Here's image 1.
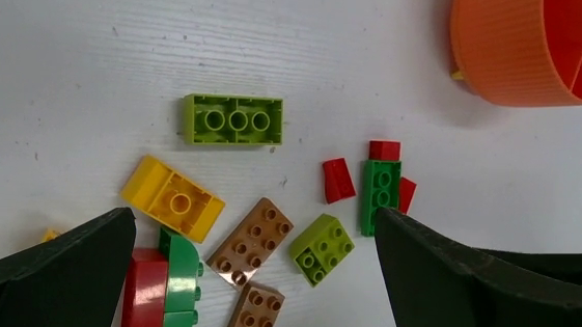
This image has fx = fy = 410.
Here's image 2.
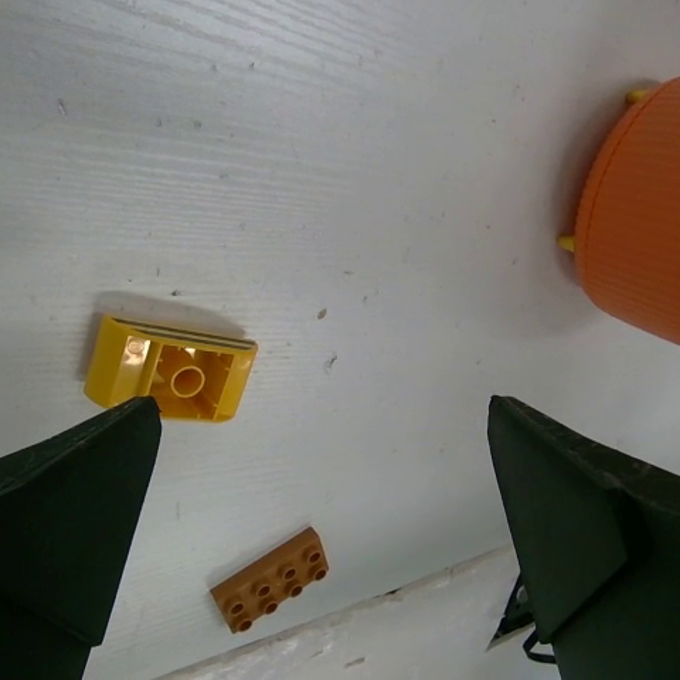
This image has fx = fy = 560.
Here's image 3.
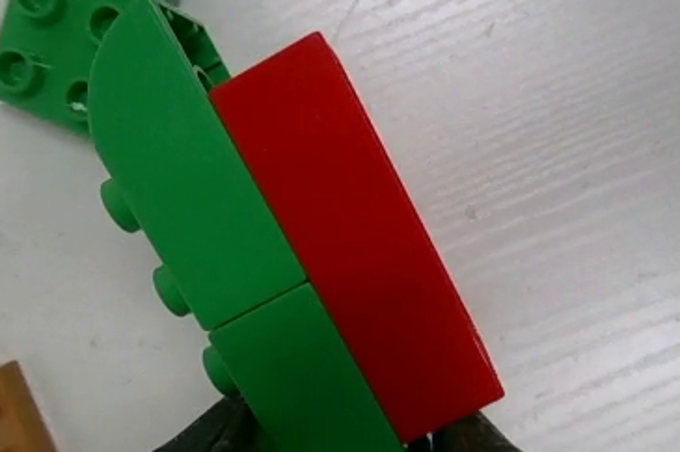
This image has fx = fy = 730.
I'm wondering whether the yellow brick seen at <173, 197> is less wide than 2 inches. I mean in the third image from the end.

yes

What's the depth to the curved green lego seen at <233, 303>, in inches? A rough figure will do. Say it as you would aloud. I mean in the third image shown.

four inches

